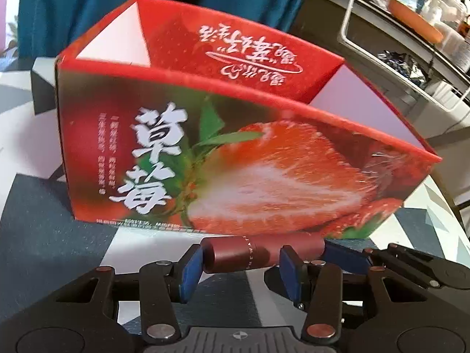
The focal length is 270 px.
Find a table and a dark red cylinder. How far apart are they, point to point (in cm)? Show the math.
Table: at (9, 232), depth: about 15.1 cm
Dark red cylinder: at (241, 257), depth: about 15.4 cm
Offset across the image: about 17.9 cm
Depth offset = 15.4 - 15.1 = 0.3 cm
Straight-line distance = sqrt(offset across the image^2 + depth offset^2) = sqrt(17.9^2 + 0.3^2) = 17.9 cm
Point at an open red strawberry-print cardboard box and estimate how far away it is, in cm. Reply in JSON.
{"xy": [246, 144], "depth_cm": 15.8}
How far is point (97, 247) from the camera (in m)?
0.18
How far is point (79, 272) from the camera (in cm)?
16.0
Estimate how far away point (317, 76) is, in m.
0.37
